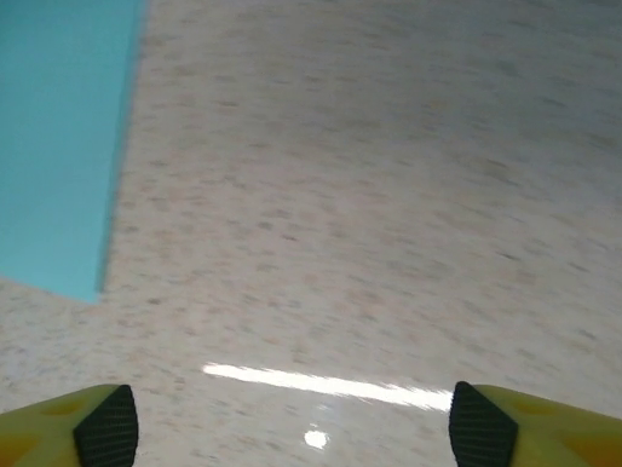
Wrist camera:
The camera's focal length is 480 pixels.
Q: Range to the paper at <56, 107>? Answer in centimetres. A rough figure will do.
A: 23 cm.
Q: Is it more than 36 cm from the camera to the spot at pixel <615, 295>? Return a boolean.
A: False
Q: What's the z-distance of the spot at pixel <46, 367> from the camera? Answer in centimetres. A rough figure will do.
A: 25 cm.
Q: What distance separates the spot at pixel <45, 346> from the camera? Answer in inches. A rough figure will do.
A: 10 in.
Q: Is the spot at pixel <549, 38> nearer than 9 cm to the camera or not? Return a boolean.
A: False
